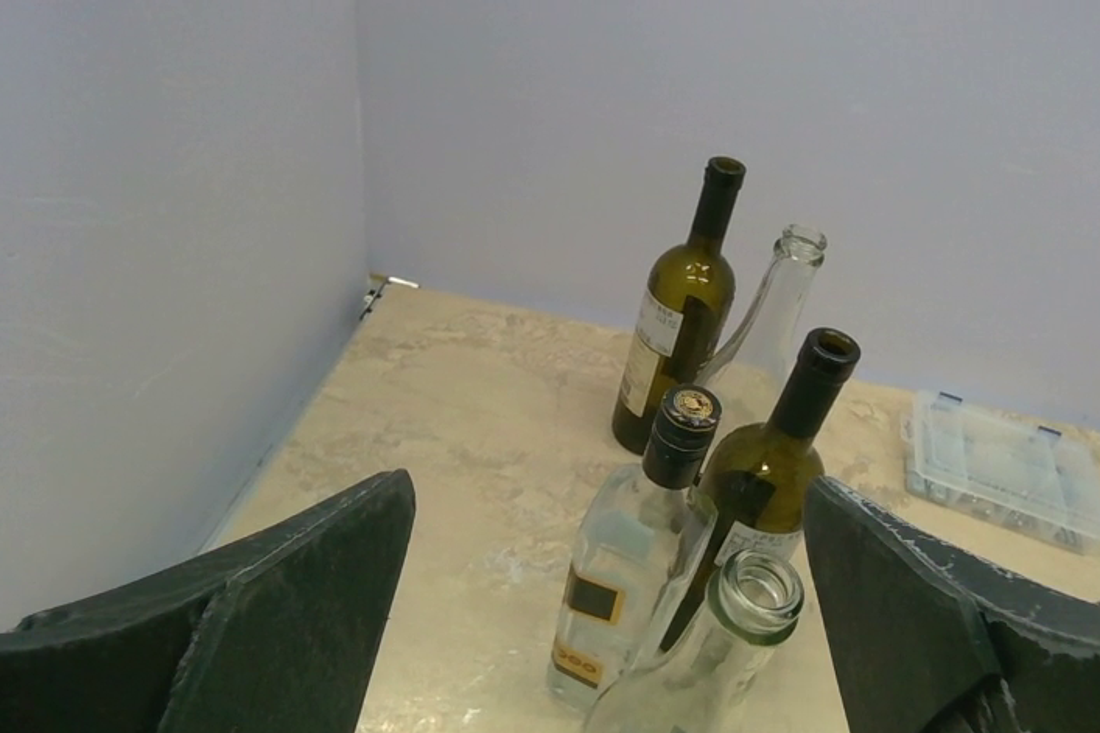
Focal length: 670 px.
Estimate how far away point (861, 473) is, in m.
0.71
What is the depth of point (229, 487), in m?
0.57
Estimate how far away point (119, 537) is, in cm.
45.0
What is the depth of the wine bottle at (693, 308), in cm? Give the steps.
Physical size ≈ 7.1 cm
Opposite edges: (645, 295), (726, 318)
Size in pixels = √((726 - 645)² + (318 - 295)²) = 84 px
Distance from the camera = focal length · physical size / size in pixels = 670 · 7.1 / 84 = 56.6 cm
